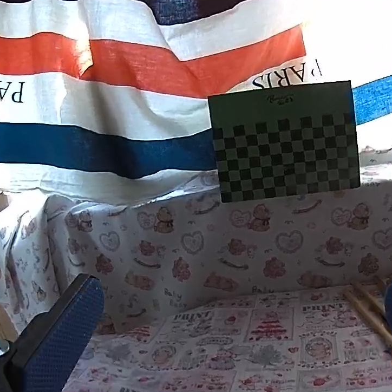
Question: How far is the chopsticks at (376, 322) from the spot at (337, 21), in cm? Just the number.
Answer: 46.6

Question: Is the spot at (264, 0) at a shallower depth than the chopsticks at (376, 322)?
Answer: No

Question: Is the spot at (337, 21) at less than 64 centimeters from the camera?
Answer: Yes

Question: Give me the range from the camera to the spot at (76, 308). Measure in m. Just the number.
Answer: 0.091

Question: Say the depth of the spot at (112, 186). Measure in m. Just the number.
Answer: 0.465

